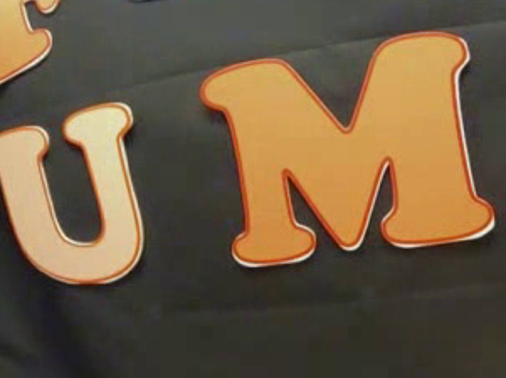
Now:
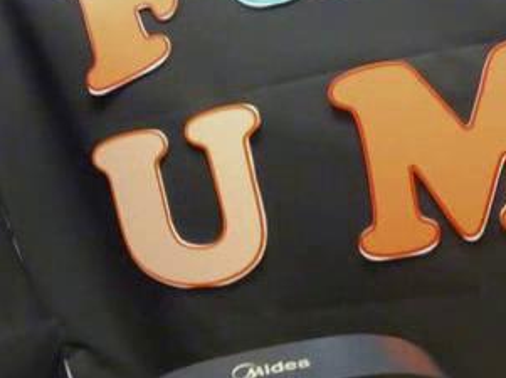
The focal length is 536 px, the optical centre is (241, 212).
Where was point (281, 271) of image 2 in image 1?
[162, 271]
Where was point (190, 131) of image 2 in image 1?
[68, 129]
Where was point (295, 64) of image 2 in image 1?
[174, 59]
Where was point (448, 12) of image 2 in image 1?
[336, 4]
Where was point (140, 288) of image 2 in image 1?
[35, 280]
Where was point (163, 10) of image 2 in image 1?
[47, 3]
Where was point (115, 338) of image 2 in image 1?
[17, 328]
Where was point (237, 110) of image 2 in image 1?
[111, 108]
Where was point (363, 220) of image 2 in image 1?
[237, 225]
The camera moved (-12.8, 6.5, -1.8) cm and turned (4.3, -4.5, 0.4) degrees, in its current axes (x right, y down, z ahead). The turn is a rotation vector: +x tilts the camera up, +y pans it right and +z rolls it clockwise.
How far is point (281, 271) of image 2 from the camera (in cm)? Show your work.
In image 1: (162, 271)
Lens distortion: too large to triangulate
Depth: about 86.2 cm
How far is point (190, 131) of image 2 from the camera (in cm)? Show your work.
In image 1: (68, 129)
Lens distortion: too large to triangulate
Depth: about 89.1 cm
